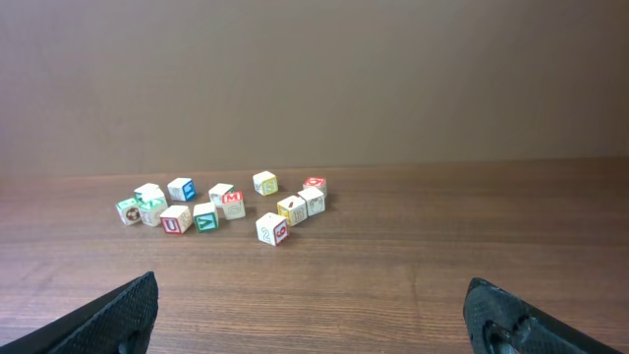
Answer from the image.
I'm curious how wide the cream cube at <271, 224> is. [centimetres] 4.6 cm
